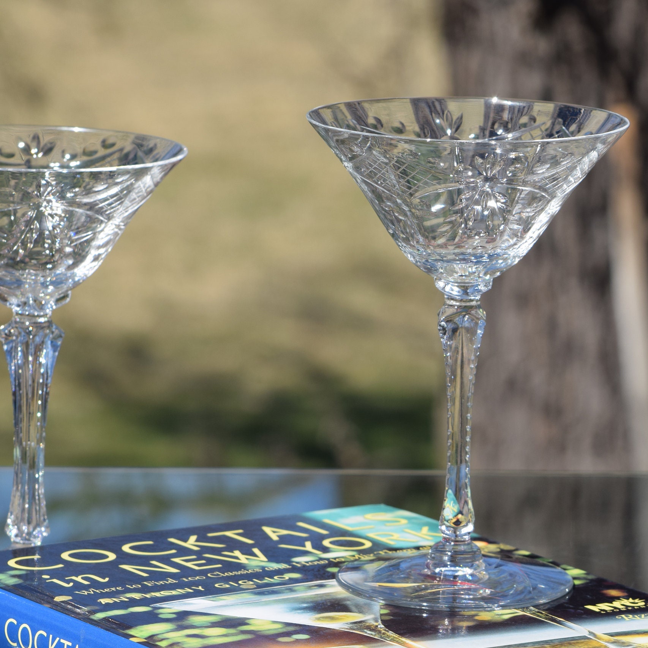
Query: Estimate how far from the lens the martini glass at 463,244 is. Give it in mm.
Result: 620
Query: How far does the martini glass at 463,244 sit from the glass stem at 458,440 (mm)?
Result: 60
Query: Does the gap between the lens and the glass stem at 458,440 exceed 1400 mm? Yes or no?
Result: No.
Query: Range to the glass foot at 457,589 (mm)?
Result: 620
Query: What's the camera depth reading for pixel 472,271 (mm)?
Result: 629
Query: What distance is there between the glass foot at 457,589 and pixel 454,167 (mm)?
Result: 123
